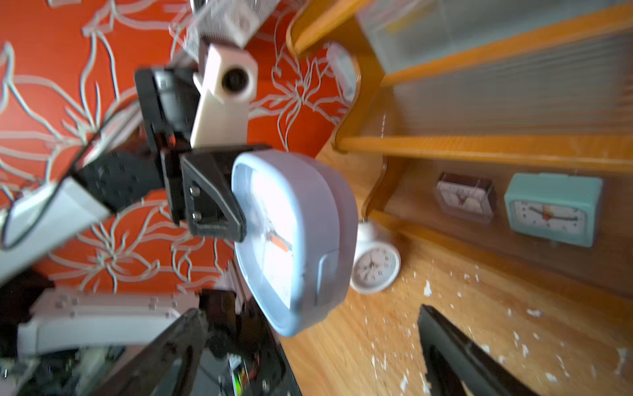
From the viewpoint of someone facing the lens, which side is the teal clock at <552, 202> on when compared to the white round clock at <376, 257>, left or right? Answer: left
If this image were displayed mirrored, would the teal clock at <552, 202> show up on the right or left half? Answer: left
